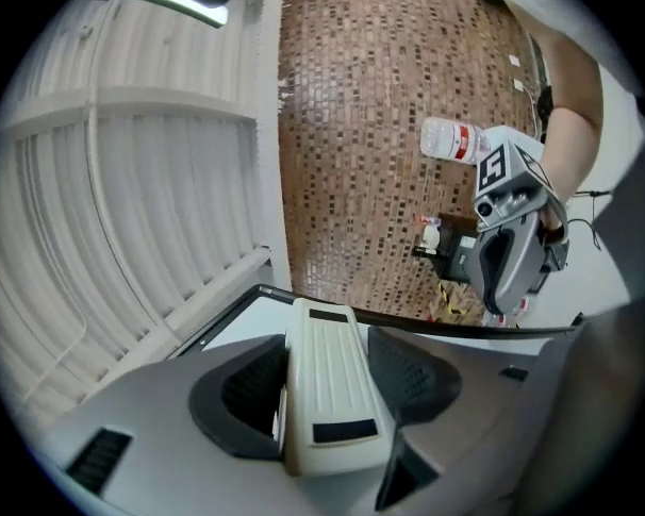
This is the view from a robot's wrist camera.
Ranking the spot at (468, 296) and the spot at (241, 199) by distance from the camera, which comes out farther? The spot at (241, 199)
In this image, which is closer: the spot at (252, 145) or the spot at (194, 206)? The spot at (194, 206)
At what distance from the camera does the spot at (245, 234) appear? About 6.3 feet
